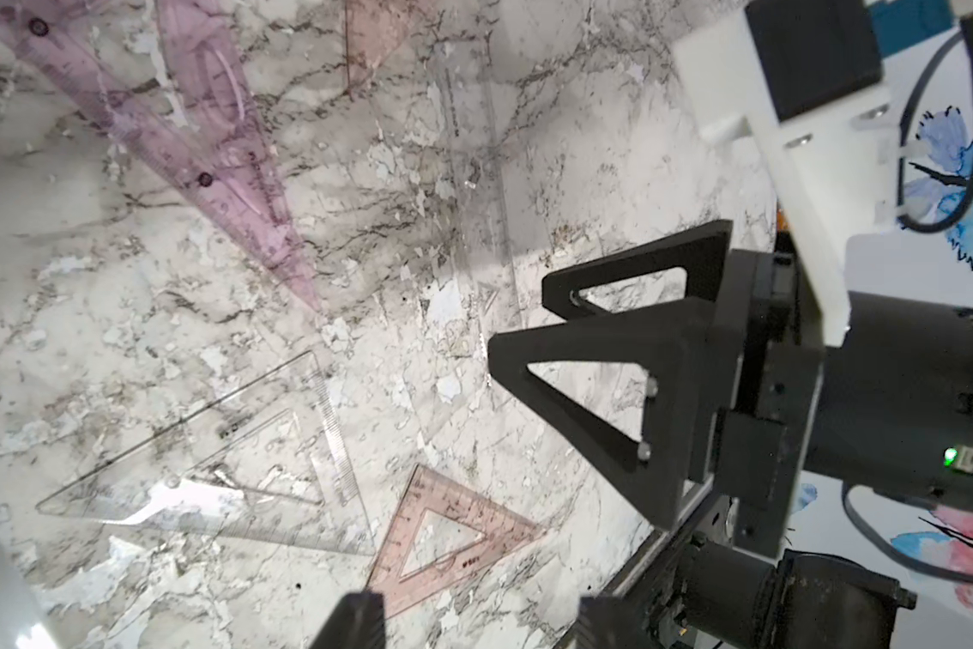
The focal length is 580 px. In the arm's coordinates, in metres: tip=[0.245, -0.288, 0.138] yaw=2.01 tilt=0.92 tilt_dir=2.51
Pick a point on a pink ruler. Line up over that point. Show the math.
Pink ruler: pixel (383, 17)
Where the gripper would land: (171, 451)
Offset right in the image ~ 0.078 m
Offset up in the image ~ 0.139 m
Image right, in the arm's axes = (cos(yaw), sin(yaw)) = (cos(2.01), sin(2.01)) = (-0.425, 0.905)
Image up, in the arm's axes = (-sin(yaw), cos(yaw)) = (-0.905, -0.425)
Move = offset right * image right + offset up * image up = 0.078 * (-0.425, 0.905) + 0.139 * (-0.905, -0.425) = (-0.159, 0.012) m
Goal = tip + move = (0.245, -0.288) + (-0.159, 0.012) = (0.086, -0.276) m
Distance to move = sqrt((-0.159)**2 + 0.012**2) = 0.159 m
Lined up before the move (within 0.02 m)? 0.159 >= 0.02, so no
